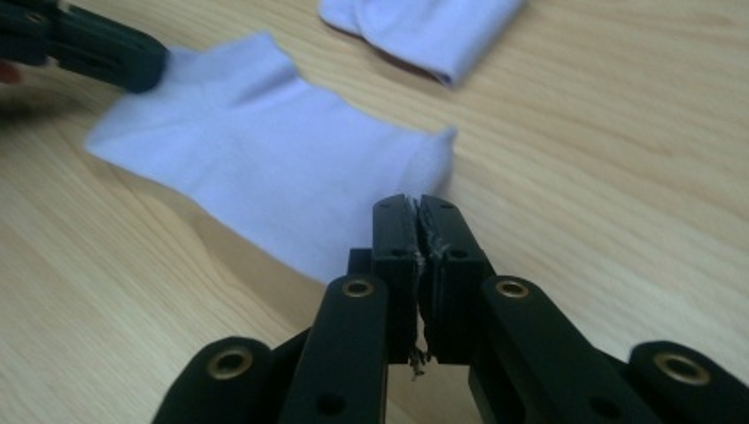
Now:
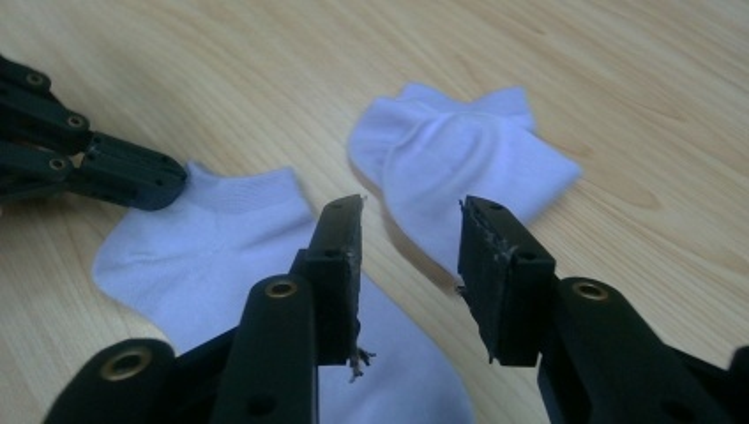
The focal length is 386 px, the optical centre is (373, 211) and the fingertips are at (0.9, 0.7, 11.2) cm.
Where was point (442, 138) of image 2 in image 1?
out of view
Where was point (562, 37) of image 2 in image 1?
out of view
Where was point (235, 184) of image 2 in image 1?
[215, 53]
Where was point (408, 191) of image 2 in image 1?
[385, 23]
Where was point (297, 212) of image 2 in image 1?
[281, 64]
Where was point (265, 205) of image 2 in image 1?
[249, 64]
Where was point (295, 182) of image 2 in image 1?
[275, 43]
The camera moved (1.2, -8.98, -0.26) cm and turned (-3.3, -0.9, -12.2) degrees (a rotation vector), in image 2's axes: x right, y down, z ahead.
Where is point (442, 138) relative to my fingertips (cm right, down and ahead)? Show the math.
Match in image 1: out of view, so can't triangulate
Estimated depth ≈ 19.6 cm
Right of the camera = (x − centre x) × depth ÷ focal length = (442 − 373) × 19.6 ÷ 386 = 3.5 cm
Down from the camera = (y − centre y) × depth ÷ focal length = (138 − 211) × 19.6 ÷ 386 = -3.7 cm
From the fingertips = (right, down, depth) − fingertips = (3.5, -3.7, 19.6) − (0.9, 0.7, 11.2) = (2.6, -4.4, 8.4) cm
Between the fingers? no
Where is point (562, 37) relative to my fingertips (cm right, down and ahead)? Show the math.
Match in image 1: out of view, so can't triangulate
Estimated depth ≈ 25.1 cm
Right of the camera = (x − centre x) × depth ÷ focal length = (562 − 373) × 25.1 ÷ 386 = 12.3 cm
Down from the camera = (y − centre y) × depth ÷ focal length = (37 − 211) × 25.1 ÷ 386 = -11.3 cm
From the fingertips = (right, down, depth) − fingertips = (12.3, -11.3, 25.1) − (0.9, 0.7, 11.2) = (11.4, -12.0, 13.9) cm
Between the fingers? no
